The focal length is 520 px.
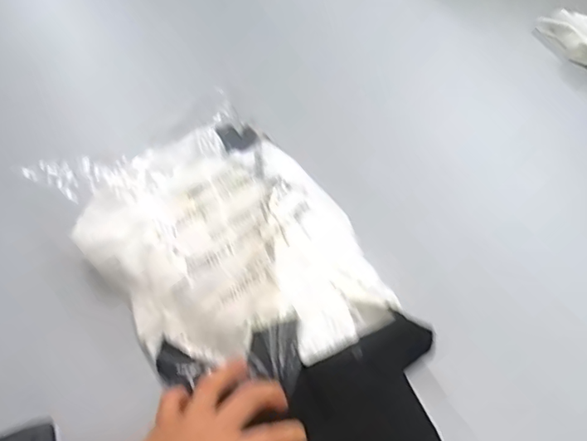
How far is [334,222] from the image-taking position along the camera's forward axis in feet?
1.75

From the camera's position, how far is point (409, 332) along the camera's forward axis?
0.48m

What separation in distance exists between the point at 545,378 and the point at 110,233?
2.362ft

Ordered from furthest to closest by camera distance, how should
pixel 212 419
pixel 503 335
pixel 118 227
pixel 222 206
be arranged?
pixel 503 335 > pixel 118 227 > pixel 222 206 > pixel 212 419

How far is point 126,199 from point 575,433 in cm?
75.9

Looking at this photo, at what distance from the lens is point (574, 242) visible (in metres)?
0.85

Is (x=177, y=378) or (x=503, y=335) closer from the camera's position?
(x=177, y=378)

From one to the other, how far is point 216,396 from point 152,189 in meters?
0.18

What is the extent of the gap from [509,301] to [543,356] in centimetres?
10.3

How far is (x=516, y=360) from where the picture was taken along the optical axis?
869mm

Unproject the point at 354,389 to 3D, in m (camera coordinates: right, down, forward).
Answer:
(0.056, 0.154, 0.478)

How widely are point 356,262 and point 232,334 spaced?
135 millimetres

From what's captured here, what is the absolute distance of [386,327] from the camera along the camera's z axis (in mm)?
489

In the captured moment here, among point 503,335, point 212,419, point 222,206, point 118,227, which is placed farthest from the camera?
point 503,335

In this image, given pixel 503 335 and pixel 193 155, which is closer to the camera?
pixel 193 155

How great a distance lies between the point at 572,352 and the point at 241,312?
0.64m

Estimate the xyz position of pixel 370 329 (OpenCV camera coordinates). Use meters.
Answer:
(0.073, 0.103, 0.493)

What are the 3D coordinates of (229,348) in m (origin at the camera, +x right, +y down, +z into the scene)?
(-0.059, 0.117, 0.483)

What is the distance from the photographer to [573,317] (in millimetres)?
848

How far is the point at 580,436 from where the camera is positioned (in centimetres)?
79.3

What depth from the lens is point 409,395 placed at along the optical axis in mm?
475

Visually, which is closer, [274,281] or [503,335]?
[274,281]

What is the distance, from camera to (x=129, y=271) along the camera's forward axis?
51.2cm
